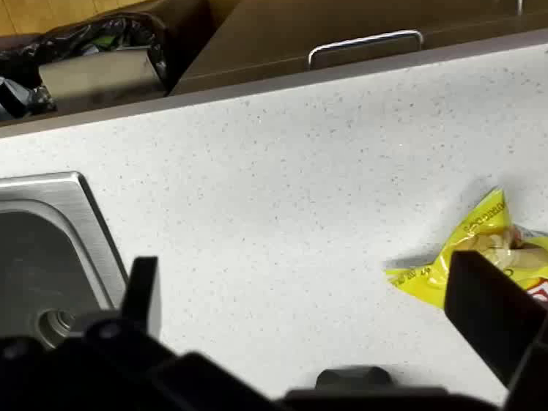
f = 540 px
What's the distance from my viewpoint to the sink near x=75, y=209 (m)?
0.517 m
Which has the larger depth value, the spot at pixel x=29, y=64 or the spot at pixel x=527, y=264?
The spot at pixel x=29, y=64
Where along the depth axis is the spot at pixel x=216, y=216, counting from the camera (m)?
0.504 m
